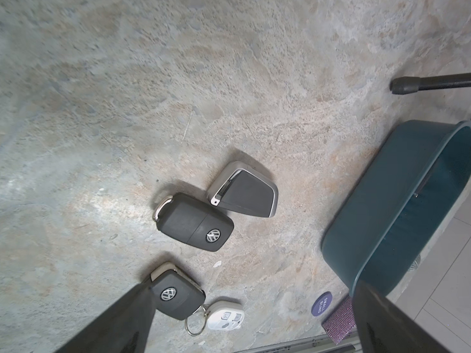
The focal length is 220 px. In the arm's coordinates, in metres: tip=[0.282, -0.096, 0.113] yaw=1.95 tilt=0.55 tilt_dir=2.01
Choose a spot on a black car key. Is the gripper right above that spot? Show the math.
Black car key: at (190, 220)
Spot straight below the gripper: (191, 191)
Error right in the image ≈ -0.005 m
Error up in the image ≈ -0.018 m
Image right, in the arm's axes = (cos(yaw), sin(yaw)) = (cos(1.95), sin(1.95)) = (-0.370, 0.929)
Image up, in the arm's axes = (-sin(yaw), cos(yaw)) = (-0.929, -0.370)
Move = error right × image right + error up × image up = -0.005 × (-0.370, 0.929) + (-0.018) × (-0.929, -0.370) = (0.019, 0.002) m
Goal = tip + move = (0.282, -0.096) + (0.019, 0.002) = (0.301, -0.094) m
Distance to move = √(0.019² + 0.002²) = 0.019 m
Lined up (within 0.02 m)? 0.019 < 0.02, so yes
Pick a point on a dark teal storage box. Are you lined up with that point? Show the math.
Dark teal storage box: at (409, 187)
Spot straight below the gripper: (191, 191)
Error right in the image ≈ 0.218 m
Error up in the image ≈ -0.032 m
Image right, in the arm's axes = (cos(yaw), sin(yaw)) = (cos(1.95), sin(1.95)) = (-0.370, 0.929)
Image up, in the arm's axes = (-sin(yaw), cos(yaw)) = (-0.929, -0.370)
Move = error right × image right + error up × image up = 0.218 × (-0.370, 0.929) + (-0.032) × (-0.929, -0.370) = (-0.051, 0.214) m
Goal = tip + move = (0.282, -0.096) + (-0.051, 0.214) = (0.231, 0.118) m
Distance to move = √((-0.051)² + 0.214²) = 0.220 m
Lined up (within 0.02 m)? 0.220 ≥ 0.02, so no
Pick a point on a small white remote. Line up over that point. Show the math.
Small white remote: at (225, 318)
Spot straight below the gripper: (191, 191)
Error right in the image ≈ 0.017 m
Error up in the image ≈ -0.157 m
Image right, in the arm's axes = (cos(yaw), sin(yaw)) = (cos(1.95), sin(1.95)) = (-0.370, 0.929)
Image up, in the arm's axes = (-sin(yaw), cos(yaw)) = (-0.929, -0.370)
Move = error right × image right + error up × image up = 0.017 × (-0.370, 0.929) + (-0.157) × (-0.929, -0.370) = (0.140, 0.074) m
Goal = tip + move = (0.282, -0.096) + (0.140, 0.074) = (0.422, -0.022) m
Distance to move = √(0.140² + 0.074²) = 0.158 m
Already lined up (within 0.02 m)? 0.158 ≥ 0.02, so no
